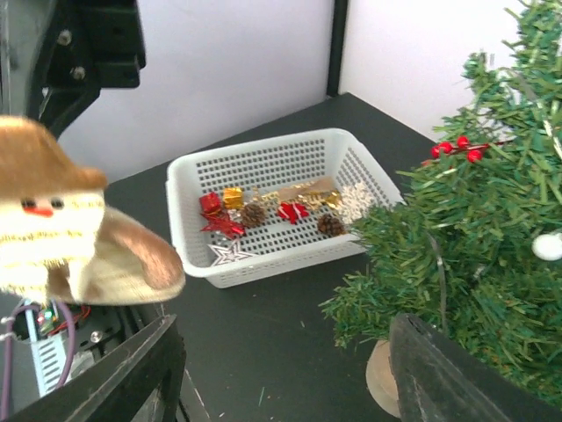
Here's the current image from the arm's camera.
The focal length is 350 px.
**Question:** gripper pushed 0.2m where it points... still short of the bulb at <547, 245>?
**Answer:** no

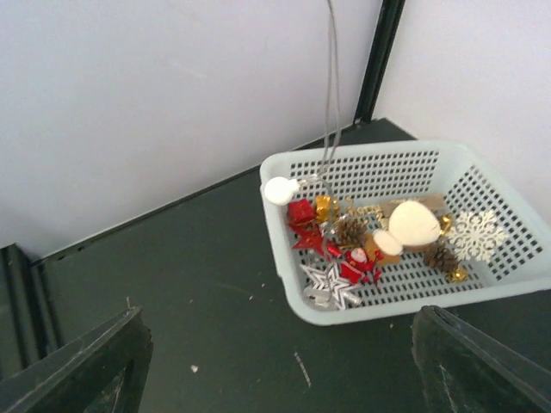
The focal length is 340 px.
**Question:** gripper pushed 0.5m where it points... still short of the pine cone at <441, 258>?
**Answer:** no

